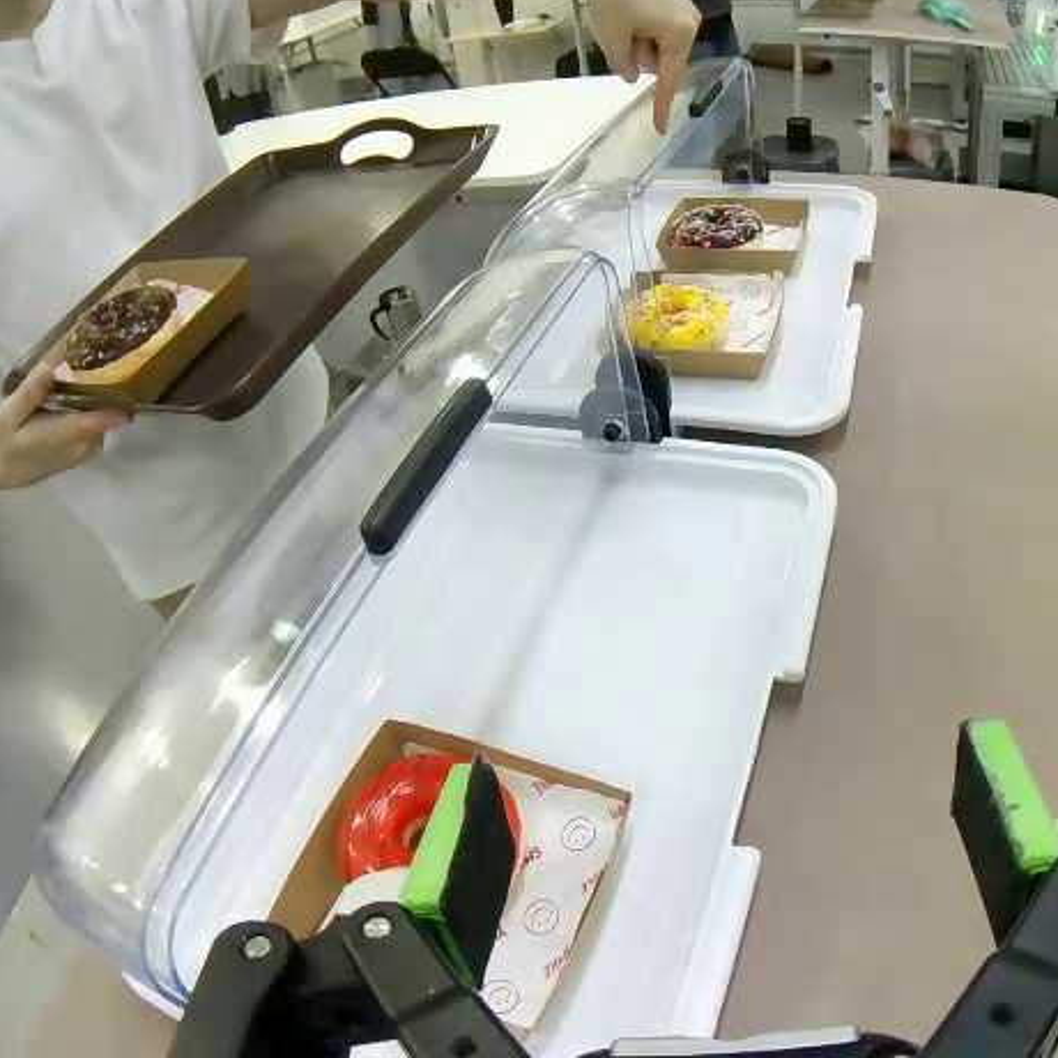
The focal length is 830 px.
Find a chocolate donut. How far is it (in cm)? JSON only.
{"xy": [718, 224], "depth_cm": 79.5}
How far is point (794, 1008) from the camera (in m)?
0.326
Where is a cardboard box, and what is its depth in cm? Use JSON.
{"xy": [785, 217], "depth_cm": 85.4}
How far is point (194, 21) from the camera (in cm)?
53.8
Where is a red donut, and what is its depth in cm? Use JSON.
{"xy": [392, 806], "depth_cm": 37.4}
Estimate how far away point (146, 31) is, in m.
0.498
